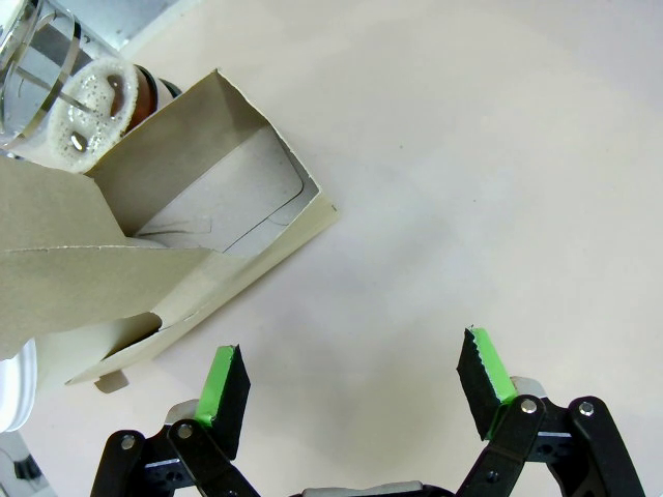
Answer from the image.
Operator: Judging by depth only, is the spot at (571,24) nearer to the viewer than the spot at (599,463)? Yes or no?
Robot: No
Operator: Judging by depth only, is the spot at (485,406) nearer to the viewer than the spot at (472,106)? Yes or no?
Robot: Yes
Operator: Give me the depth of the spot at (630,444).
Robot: 0.200 m
